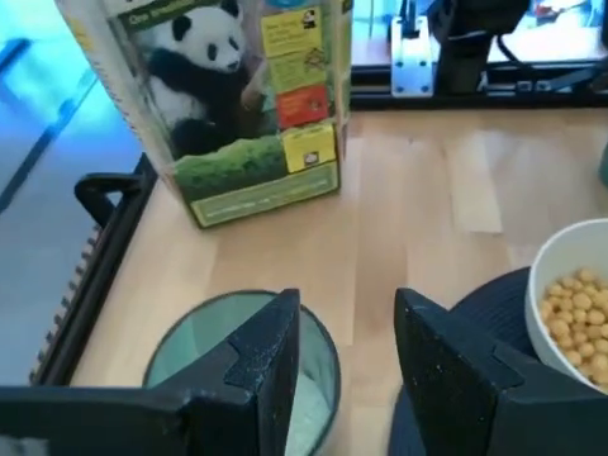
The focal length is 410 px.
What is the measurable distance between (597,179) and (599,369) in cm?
22.5

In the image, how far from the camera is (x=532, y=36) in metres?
0.57

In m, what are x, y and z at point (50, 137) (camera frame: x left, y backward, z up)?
(1.345, -2.169, 0.479)

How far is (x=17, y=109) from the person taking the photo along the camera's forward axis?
236.8 cm

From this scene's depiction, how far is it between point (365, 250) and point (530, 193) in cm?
18.5

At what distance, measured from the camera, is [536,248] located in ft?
1.25

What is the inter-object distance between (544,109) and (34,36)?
11.332 ft

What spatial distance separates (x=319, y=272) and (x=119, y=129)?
6.850 feet

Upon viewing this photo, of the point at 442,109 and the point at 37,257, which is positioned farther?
the point at 37,257

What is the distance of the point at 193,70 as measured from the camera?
30.1 centimetres

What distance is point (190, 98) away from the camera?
1.043 ft

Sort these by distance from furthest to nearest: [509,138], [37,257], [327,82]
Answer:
[37,257], [509,138], [327,82]

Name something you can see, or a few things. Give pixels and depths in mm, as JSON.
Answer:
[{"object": "tumbler", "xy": [191, 333], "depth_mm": 205}]

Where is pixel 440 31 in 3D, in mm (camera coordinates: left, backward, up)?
(-151, -453, 219)

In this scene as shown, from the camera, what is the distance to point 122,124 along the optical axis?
2.17 meters

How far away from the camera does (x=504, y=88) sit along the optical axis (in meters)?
0.50

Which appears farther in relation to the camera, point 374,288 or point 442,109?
point 442,109

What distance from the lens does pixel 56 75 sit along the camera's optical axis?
8.352 ft
